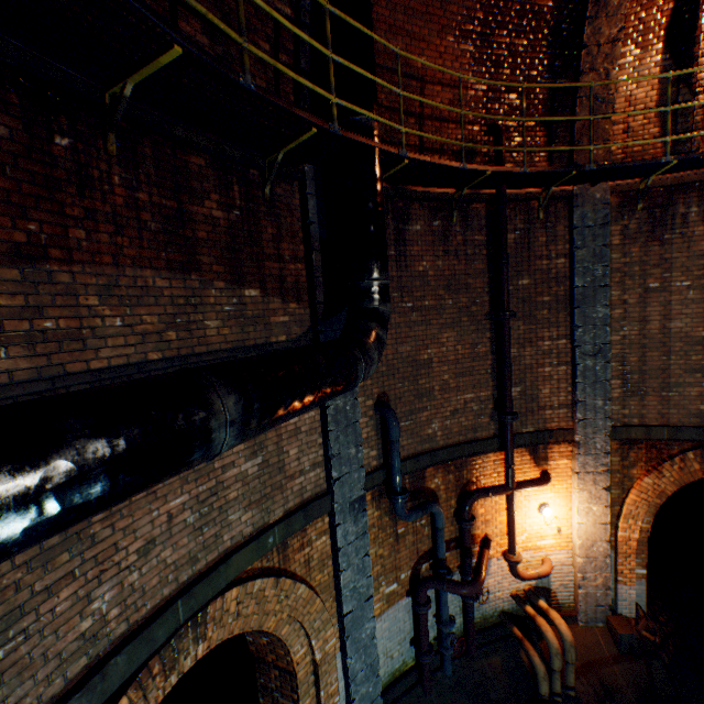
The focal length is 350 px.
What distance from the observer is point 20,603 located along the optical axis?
2.50 metres

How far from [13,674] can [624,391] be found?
9497mm

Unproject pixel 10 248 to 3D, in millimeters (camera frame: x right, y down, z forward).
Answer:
(-2452, -746, 2527)

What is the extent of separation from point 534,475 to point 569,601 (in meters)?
3.12

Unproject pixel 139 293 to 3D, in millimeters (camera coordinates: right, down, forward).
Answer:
(-2059, -569, 3404)

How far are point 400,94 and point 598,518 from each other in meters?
8.82

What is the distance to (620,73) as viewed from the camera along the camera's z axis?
6473mm

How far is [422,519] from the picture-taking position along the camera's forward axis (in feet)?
22.7

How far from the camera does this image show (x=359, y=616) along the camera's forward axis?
19.3 ft

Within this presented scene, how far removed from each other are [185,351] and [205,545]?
87.1 inches

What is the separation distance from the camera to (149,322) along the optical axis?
3484mm

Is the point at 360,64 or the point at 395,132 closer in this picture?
the point at 360,64

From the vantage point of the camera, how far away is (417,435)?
673 cm

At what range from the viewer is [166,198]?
366 centimetres

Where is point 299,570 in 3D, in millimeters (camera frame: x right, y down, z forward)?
(-777, 3247, 5234)

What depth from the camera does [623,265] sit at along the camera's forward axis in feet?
23.2

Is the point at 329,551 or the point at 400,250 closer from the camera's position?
the point at 329,551

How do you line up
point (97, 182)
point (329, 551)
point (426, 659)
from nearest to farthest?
point (97, 182) < point (329, 551) < point (426, 659)

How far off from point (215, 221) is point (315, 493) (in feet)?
13.4

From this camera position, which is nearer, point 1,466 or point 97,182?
point 1,466

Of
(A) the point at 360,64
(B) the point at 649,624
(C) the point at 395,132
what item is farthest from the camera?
(B) the point at 649,624

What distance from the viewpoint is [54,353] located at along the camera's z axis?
9.07ft

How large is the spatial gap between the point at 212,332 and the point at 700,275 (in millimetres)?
8819
